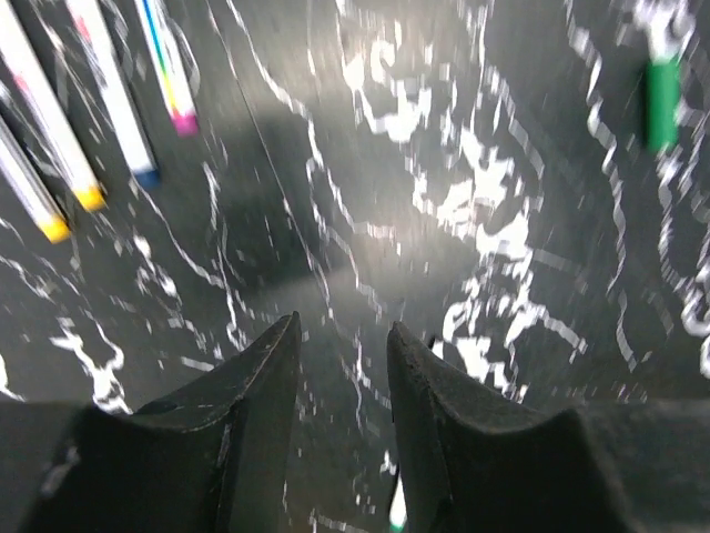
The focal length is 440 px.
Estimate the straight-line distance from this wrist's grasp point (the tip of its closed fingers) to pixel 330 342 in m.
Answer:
0.083

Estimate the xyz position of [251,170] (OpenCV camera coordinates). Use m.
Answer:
(-0.043, -0.045, 0.197)

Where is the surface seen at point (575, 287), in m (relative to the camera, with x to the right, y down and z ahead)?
(0.126, 0.010, 0.238)

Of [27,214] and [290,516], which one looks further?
[290,516]

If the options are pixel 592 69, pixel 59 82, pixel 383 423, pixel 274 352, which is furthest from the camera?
pixel 383 423

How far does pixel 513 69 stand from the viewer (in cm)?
19.8

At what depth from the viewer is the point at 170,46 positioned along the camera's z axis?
172 mm

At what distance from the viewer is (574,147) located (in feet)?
0.699

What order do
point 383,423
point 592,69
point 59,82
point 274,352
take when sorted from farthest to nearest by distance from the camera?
point 383,423
point 592,69
point 59,82
point 274,352

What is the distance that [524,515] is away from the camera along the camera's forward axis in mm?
41

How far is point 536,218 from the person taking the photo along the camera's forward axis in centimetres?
22.2

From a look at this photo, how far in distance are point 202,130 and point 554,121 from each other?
164 millimetres

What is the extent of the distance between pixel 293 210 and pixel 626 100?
17.0 centimetres

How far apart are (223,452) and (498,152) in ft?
0.628

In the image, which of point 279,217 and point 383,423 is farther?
point 383,423

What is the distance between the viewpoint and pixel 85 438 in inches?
1.41

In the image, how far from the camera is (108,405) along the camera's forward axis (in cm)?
22.4

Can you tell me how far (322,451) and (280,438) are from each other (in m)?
0.157

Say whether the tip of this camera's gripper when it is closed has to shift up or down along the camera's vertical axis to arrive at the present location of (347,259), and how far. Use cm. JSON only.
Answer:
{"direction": "up", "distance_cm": 2.4}

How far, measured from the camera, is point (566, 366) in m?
0.255

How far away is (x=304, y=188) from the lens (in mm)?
203

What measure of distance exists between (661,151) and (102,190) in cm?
27.1

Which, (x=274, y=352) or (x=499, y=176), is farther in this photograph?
(x=499, y=176)

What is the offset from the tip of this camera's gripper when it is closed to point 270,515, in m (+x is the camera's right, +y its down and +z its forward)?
(-0.015, 0.035, -0.054)

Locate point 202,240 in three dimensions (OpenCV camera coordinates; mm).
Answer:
(-68, -14, 204)

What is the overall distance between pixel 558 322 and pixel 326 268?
0.136 meters

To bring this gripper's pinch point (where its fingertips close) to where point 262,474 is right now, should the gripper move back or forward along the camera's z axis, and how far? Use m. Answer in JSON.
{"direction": "back", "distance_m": 0.062}
